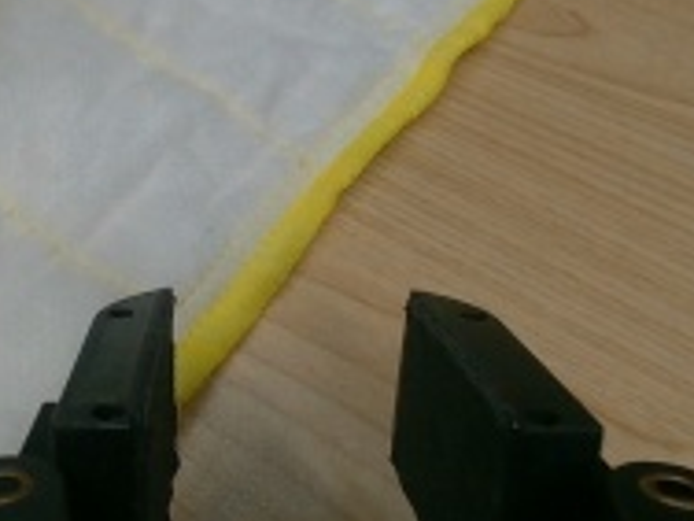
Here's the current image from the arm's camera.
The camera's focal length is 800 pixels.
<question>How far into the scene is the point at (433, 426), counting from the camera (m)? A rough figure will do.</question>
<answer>Maybe 0.09 metres.</answer>
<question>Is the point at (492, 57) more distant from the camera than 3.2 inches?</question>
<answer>Yes.</answer>
